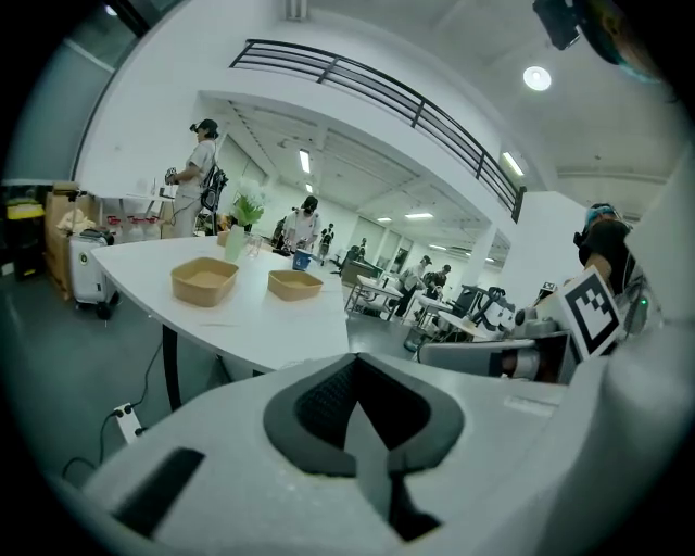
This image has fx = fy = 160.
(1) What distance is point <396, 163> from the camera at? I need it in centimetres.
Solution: 260 cm
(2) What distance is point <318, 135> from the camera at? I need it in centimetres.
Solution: 222 cm
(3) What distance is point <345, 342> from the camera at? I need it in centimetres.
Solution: 34 cm
